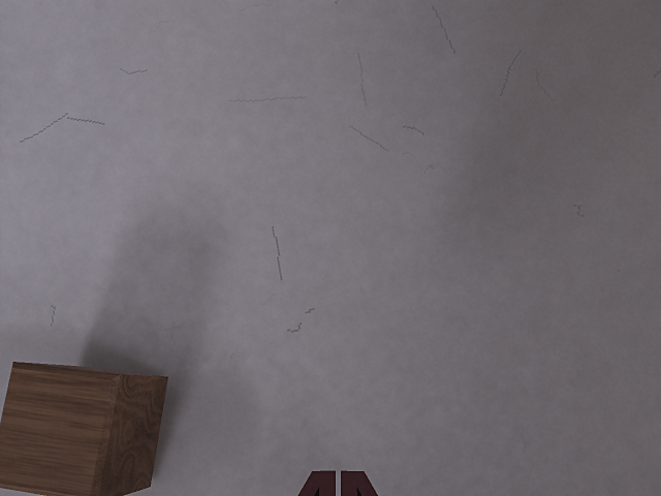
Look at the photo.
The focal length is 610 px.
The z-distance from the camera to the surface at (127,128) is twenty centimetres.
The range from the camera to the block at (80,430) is fifteen centimetres.
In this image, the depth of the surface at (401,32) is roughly nineteen centimetres.
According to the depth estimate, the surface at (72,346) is eighteen centimetres from the camera.
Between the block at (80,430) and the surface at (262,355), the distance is five centimetres.
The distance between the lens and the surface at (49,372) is fifteen centimetres.
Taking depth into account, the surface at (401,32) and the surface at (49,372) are fourteen centimetres apart.
